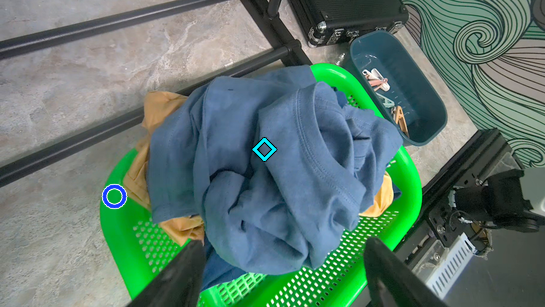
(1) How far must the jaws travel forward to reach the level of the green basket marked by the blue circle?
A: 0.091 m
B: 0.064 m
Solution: A: 0.091 m
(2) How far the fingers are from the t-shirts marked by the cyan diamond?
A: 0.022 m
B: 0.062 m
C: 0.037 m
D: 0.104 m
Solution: D: 0.104 m
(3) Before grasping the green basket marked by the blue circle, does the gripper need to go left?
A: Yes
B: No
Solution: A: Yes
